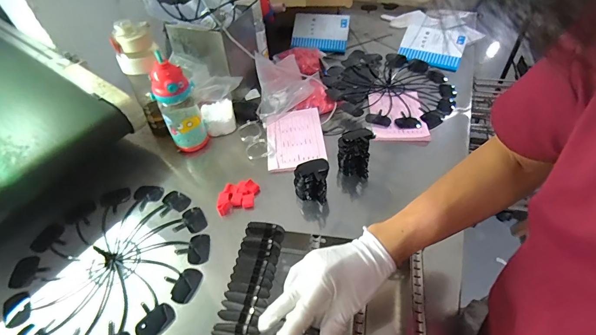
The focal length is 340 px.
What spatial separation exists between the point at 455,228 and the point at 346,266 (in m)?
0.147

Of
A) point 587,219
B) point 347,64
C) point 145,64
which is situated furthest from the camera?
point 347,64

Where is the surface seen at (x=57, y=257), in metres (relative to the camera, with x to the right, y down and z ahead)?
(-0.434, 0.162, 0.609)

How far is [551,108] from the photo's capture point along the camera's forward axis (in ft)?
0.953

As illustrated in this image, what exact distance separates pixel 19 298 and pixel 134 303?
0.670 feet

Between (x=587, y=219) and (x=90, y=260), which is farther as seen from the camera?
(x=90, y=260)

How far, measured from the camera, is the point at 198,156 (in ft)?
2.519

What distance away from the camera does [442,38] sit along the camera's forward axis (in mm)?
980

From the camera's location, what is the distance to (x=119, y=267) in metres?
0.582

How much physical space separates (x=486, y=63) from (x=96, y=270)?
1723 mm

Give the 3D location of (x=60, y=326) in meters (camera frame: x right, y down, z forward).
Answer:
(-0.367, 0.246, 0.521)

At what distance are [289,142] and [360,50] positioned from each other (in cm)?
46.7

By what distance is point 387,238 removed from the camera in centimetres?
40.8

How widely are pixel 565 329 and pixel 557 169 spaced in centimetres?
13.8

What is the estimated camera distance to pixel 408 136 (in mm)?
753

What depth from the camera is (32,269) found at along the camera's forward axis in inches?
23.19

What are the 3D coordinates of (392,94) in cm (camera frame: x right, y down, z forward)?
(23.8, -18.5, 85.4)

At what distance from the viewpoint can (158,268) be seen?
1.898ft

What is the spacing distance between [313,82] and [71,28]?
0.569 meters

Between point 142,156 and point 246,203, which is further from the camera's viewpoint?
point 142,156

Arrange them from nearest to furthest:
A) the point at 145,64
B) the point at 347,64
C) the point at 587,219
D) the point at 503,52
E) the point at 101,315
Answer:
the point at 587,219 → the point at 101,315 → the point at 145,64 → the point at 347,64 → the point at 503,52

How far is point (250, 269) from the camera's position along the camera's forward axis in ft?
1.558
